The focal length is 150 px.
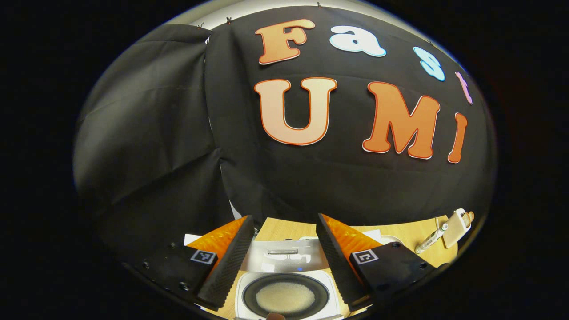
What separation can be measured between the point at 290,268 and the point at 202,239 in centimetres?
8.4

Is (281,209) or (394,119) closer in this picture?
(394,119)

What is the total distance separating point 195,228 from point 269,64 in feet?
3.082

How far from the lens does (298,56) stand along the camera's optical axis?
1.305 feet

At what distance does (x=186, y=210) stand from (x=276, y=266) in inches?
24.87

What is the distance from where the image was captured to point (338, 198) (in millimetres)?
585

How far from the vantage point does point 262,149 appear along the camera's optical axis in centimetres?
63.5

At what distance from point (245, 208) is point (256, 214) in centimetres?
8.9

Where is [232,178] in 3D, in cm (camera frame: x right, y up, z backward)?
(-29.4, -10.6, -76.5)

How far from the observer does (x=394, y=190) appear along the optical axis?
477 mm

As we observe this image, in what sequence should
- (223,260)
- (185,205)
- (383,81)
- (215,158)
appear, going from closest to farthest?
1. (223,260)
2. (383,81)
3. (185,205)
4. (215,158)

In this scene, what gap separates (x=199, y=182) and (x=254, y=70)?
2.079 feet

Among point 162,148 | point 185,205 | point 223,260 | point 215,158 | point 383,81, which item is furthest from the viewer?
point 215,158

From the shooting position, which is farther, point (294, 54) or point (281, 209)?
point (281, 209)

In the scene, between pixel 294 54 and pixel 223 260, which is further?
pixel 294 54

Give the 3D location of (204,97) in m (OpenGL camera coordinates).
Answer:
(-0.394, 0.359, -0.555)

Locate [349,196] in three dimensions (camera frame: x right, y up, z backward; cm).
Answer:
(28.7, -17.6, -56.4)

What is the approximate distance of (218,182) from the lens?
0.731m

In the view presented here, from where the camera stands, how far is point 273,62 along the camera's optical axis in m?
0.441

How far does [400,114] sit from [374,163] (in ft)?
0.801

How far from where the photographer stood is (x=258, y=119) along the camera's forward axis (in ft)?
1.909

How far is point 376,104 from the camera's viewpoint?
1.262 ft

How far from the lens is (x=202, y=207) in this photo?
2.033 ft
